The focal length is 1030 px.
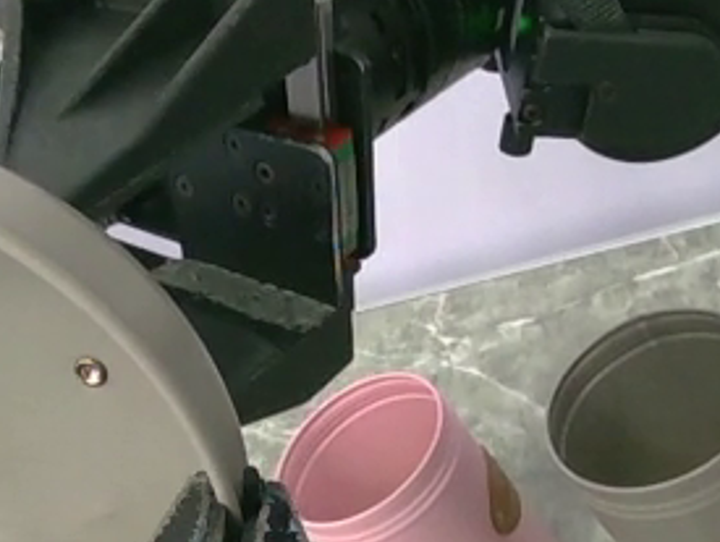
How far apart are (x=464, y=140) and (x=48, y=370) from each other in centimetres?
71.4

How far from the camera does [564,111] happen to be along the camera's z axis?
0.292 meters

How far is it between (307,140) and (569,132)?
3.90 inches

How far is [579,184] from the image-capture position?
83.7 centimetres

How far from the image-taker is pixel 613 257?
0.799 meters

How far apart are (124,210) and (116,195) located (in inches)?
4.36

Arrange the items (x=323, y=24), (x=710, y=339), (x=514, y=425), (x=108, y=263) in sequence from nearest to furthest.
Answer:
(x=108, y=263) → (x=323, y=24) → (x=710, y=339) → (x=514, y=425)

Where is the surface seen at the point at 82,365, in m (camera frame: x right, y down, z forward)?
(-0.038, 0.013, 0.138)

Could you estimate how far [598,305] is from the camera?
0.771 m

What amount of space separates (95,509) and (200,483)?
2.9 centimetres

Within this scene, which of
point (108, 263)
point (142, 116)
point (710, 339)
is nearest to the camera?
point (108, 263)

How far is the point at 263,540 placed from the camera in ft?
0.370

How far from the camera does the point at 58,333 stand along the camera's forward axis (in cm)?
13.6

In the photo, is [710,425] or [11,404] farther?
[710,425]

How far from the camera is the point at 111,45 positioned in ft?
0.682

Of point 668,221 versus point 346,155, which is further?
point 668,221

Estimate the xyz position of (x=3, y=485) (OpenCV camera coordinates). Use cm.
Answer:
(-5.5, 3.3, 15.3)

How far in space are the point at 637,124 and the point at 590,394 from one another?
0.244 m

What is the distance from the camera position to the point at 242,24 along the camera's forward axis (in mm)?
187

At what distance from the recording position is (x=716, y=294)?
713mm

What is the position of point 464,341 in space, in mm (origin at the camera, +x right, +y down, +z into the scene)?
(82, 57, 824)

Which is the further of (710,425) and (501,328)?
(501,328)

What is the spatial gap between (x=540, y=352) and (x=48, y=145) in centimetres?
62.6
